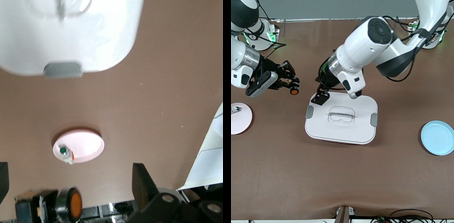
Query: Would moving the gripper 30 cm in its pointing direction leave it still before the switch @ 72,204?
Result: no
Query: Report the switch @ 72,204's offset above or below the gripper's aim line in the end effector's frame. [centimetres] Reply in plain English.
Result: 10.8 cm down.
